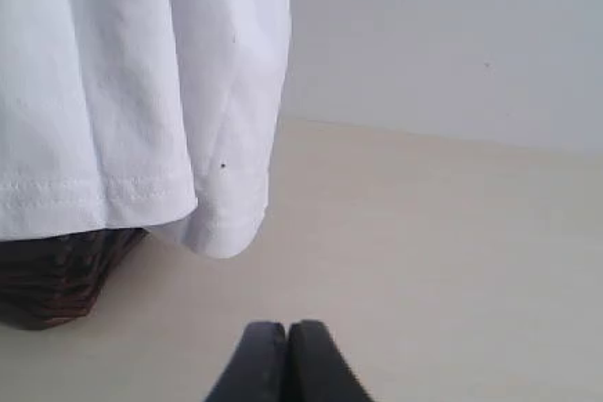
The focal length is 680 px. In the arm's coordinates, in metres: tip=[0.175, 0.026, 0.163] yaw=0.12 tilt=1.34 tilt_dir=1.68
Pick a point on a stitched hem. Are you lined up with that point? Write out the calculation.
Stitched hem: at (51, 191)
Spot straight below the gripper: below the image
Gap right in the image ≈ -0.079 m
Gap up in the image ≈ 0.120 m
Image right, in the arm's axes = (cos(yaw), sin(yaw)) = (cos(0.12), sin(0.12)) = (0.993, 0.120)
Image up, in the arm's axes = (-sin(yaw), cos(yaw)) = (-0.120, 0.993)
Move = gap right × image right + gap up × image up = -0.079 × (0.993, 0.120) + 0.120 × (-0.120, 0.993) = (-0.093, 0.110) m
Target = tip + move = (0.175, 0.026) + (-0.093, 0.110) = (0.082, 0.136) m
Distance to move = √((-0.093)² + 0.110²) = 0.144 m
Lined up (within 0.02 m)? 0.144 ≥ 0.02, so no
